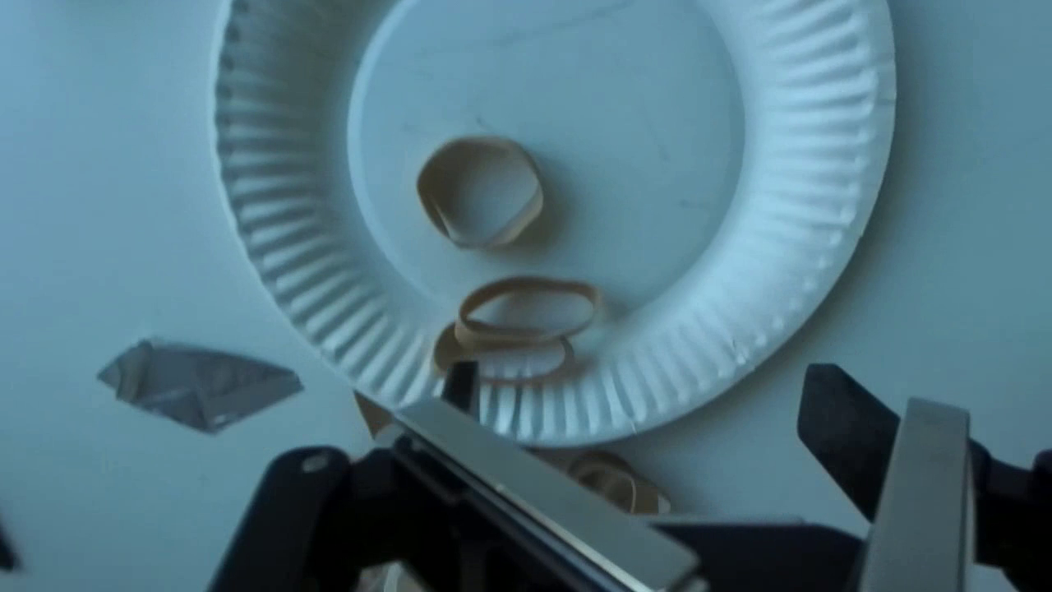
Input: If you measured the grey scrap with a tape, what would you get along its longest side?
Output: Around 2.7 inches, longest side.
